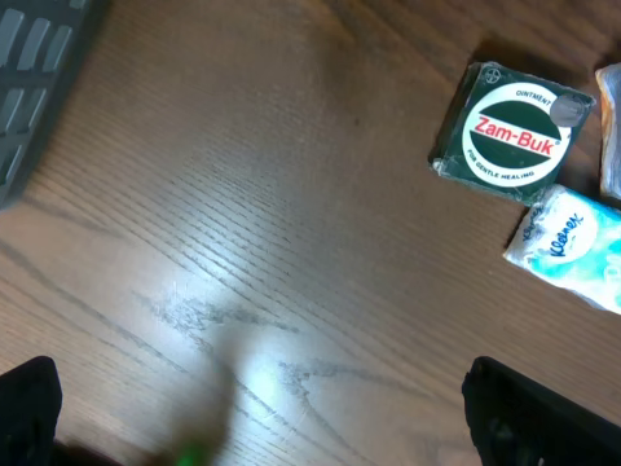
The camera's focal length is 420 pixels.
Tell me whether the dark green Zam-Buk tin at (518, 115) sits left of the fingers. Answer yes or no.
no
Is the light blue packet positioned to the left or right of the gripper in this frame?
right
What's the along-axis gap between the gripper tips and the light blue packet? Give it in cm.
13.5 cm
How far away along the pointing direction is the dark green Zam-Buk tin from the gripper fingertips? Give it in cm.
16.1 cm
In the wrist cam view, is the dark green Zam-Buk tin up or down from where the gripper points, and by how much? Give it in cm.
3.0 cm up
